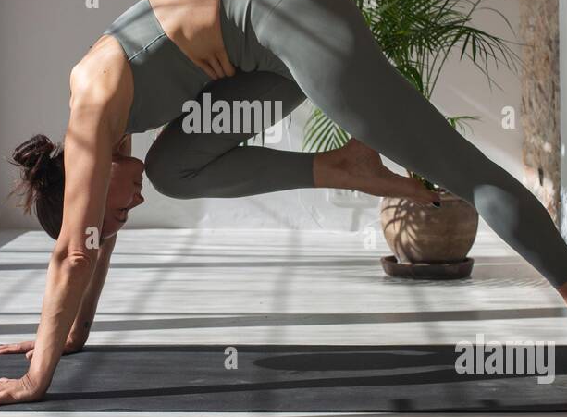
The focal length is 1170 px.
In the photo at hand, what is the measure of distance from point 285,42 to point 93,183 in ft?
1.72

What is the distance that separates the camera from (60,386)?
9.20 ft

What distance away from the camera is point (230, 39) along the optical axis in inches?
104

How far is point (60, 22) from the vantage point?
5691mm

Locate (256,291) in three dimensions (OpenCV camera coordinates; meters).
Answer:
(-0.10, 0.30, 4.18)

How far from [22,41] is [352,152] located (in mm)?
3109

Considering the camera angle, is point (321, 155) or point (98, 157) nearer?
point (98, 157)

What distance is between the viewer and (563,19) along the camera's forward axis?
4420 mm

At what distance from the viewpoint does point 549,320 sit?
3.66 m

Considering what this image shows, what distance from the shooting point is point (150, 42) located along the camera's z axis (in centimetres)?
262

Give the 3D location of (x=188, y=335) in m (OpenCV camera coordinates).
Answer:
(-0.28, 0.37, 3.44)

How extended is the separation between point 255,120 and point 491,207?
0.71 m

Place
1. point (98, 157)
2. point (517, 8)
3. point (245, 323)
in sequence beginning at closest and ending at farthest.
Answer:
point (98, 157) < point (245, 323) < point (517, 8)

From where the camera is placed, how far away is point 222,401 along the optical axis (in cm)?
270

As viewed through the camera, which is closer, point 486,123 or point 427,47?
point 427,47

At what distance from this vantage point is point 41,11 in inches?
224

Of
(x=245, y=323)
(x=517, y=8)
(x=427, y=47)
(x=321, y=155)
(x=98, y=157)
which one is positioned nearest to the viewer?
(x=98, y=157)

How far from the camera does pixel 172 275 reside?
14.7 feet

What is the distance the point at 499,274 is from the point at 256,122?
184cm

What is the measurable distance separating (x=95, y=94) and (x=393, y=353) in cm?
114

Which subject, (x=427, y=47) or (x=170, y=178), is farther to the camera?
(x=427, y=47)

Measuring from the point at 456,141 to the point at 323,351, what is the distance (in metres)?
0.87

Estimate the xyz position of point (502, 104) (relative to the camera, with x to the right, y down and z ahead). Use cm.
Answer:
(105, -50, 563)
